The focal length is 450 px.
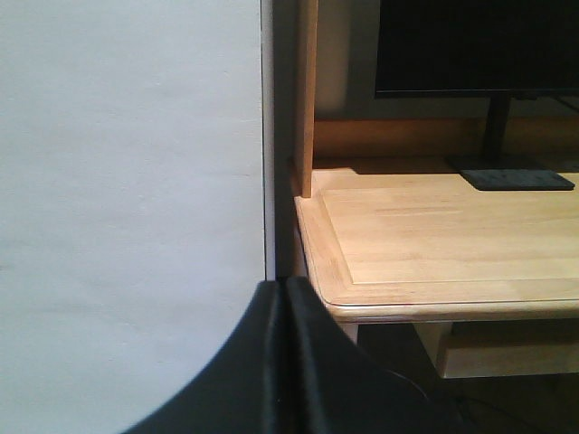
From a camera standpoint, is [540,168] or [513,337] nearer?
[513,337]

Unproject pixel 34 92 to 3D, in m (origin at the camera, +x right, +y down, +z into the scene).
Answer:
(-0.363, -0.156, 0.671)

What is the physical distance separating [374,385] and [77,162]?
73.0cm

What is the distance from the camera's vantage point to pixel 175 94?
0.679 meters

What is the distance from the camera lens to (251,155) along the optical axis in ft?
2.364

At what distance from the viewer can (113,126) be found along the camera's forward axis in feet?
2.278

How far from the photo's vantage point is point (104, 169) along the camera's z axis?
72.0 centimetres

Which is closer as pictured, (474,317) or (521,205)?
(474,317)

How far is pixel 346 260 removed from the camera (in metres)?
0.567

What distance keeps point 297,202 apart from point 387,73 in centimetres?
26.7

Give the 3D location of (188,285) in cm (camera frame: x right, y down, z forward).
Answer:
(-16.4, 15.8, 80.7)

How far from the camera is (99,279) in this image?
2.605ft

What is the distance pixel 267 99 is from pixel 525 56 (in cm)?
45.9

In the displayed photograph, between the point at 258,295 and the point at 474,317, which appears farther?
the point at 474,317

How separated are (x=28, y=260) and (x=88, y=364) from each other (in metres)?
0.236

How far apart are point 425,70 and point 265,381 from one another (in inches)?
30.75

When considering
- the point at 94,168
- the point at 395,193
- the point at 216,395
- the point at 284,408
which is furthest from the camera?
the point at 395,193

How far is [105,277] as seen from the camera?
79.3 cm

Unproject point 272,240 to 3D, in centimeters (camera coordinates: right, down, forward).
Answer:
(-1.3, 7.7, 80.4)

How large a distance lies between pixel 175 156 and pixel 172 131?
0.041 m

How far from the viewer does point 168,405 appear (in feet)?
0.218

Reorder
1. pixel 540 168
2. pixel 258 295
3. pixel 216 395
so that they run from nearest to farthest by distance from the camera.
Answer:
pixel 216 395 → pixel 258 295 → pixel 540 168

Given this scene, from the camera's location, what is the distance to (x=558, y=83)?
31.77 inches
